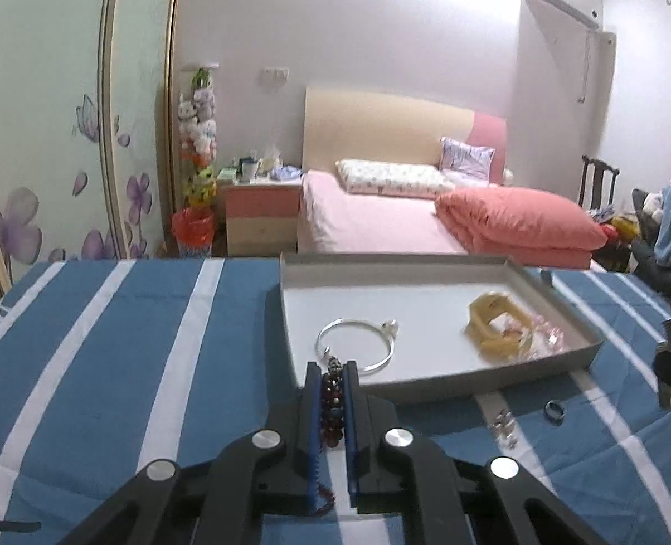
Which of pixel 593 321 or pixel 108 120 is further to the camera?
pixel 108 120

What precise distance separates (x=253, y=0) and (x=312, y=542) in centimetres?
238.9

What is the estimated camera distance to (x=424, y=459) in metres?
0.064

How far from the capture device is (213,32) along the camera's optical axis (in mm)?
1645

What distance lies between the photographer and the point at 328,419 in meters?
0.105

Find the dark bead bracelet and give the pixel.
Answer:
(330, 409)

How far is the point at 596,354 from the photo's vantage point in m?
0.284

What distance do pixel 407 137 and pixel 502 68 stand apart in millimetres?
986

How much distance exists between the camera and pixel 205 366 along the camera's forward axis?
0.265 metres

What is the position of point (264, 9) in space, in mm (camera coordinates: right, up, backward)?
(-431, 1635, -1627)

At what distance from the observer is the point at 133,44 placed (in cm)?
115.2

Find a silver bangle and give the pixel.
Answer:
(358, 342)

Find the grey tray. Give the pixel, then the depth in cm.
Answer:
(544,365), 26.0 cm

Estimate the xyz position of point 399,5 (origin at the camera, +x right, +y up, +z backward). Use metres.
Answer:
(0.418, 1.757, -1.710)

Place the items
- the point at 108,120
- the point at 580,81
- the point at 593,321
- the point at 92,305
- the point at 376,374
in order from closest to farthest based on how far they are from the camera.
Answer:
the point at 376,374 < the point at 92,305 < the point at 593,321 < the point at 108,120 < the point at 580,81

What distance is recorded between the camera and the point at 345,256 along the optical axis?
402 millimetres

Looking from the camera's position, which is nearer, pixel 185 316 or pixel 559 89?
pixel 185 316

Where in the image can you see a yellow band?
[492, 330]

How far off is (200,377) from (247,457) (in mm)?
215

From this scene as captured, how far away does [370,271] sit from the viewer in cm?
40.7

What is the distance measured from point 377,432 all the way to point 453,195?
154.2 cm
